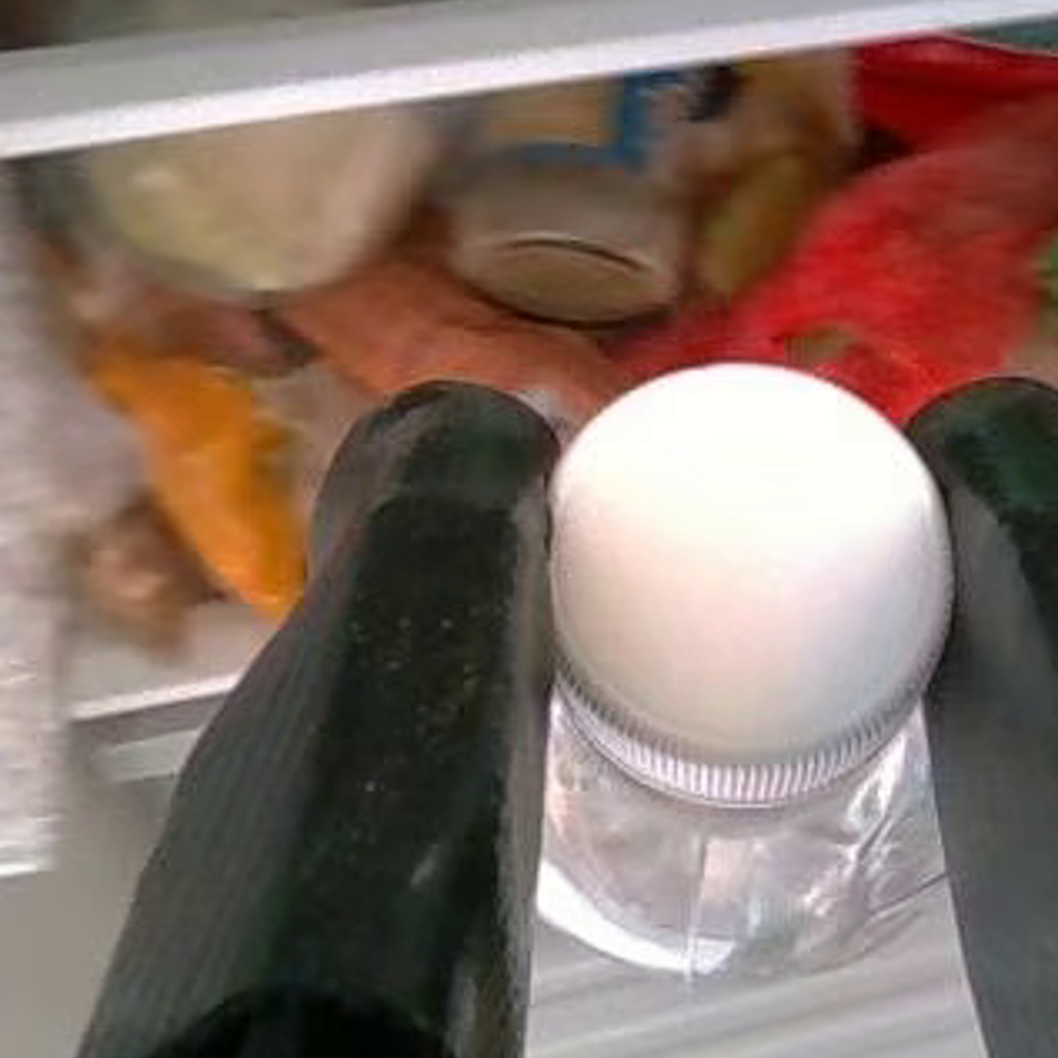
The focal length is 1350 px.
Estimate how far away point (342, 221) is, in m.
0.450
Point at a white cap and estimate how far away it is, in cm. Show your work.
Pixel: (745, 525)
Opposite edges: (750, 368), (750, 802)
Size in the image = 802 − 368 = 434 px
Physical size ≈ 2.9 cm
Depth = focal length × physical size ÷ size in the image = 1350 × 2.9 ÷ 434 = 9.0 cm
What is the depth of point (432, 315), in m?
0.459
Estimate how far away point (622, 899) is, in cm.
10.5
